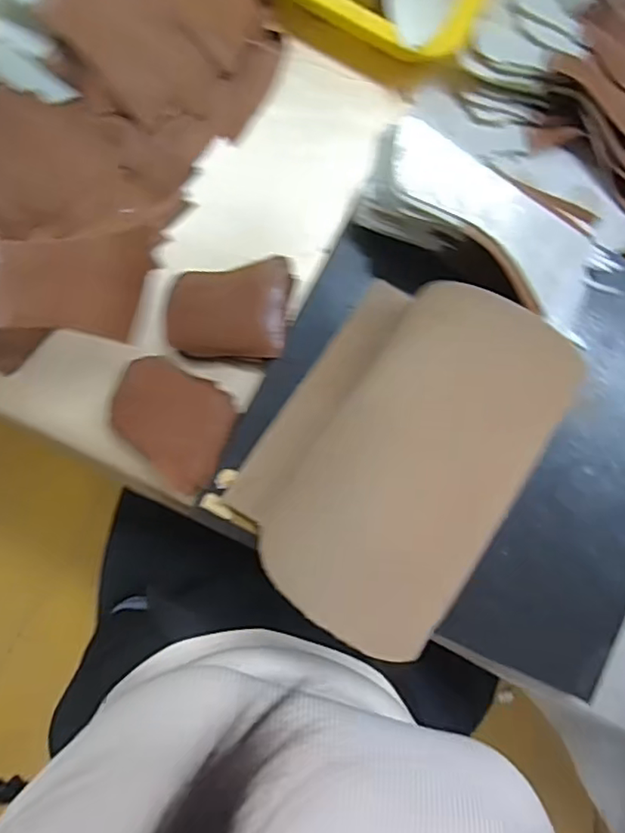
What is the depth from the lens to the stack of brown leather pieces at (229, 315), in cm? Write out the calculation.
Edge pixels: (166, 307), (289, 307)
Actual size parallel to the image plane ≈ 8.9 cm
Size in the image = 289 - 166 = 123 px
Focal length ≈ 580 px
Distance from the camera = focal length * actual size / size in the image = 580 * 8.9 / 123 = 42.0 cm
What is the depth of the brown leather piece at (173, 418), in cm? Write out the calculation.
Edge pixels: (113, 394), (222, 452)
Actual size parallel to the image plane ≈ 8.5 cm
Size in the image = sqrt((222 - 113)^2 + (452 - 394)^2) = 123 px
Distance from the camera = focal length * actual size / size in the image = 580 * 8.5 / 123 = 40.1 cm
